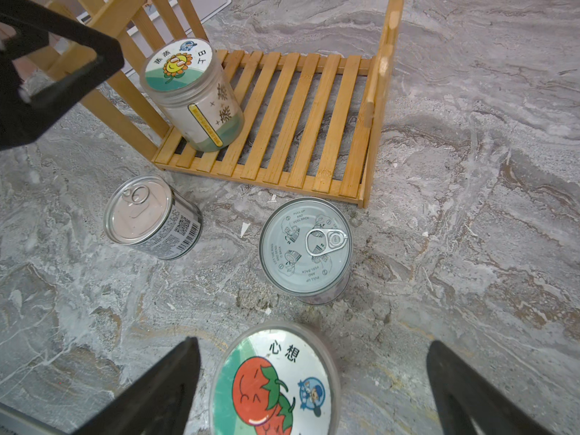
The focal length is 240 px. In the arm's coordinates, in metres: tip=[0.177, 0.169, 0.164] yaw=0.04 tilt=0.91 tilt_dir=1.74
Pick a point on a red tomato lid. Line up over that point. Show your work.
Red tomato lid: at (275, 384)
Going straight down, the gripper lands at: (340, 343)
Gap right in the picture: about -0.036 m
Gap up in the picture: about -0.021 m
Picture right, in the arm's axes = (cos(yaw), sin(yaw)) = (cos(0.04), sin(0.04)) = (0.999, 0.040)
Picture up, in the arm's axes = (-sin(yaw), cos(yaw)) = (-0.040, 0.999)
Move = gap right * picture right + gap up * picture up = -0.036 * (0.999, 0.040) + (-0.021) * (-0.040, 0.999) = (-0.035, -0.022) m
Target = tip + move = (0.177, 0.169) + (-0.035, -0.022) = (0.142, 0.147) m
Distance to move = sqrt((-0.035)^2 + (-0.022)^2) = 0.041 m
Lined up already (within 0.02 m)? 0.041 >= 0.02, so no
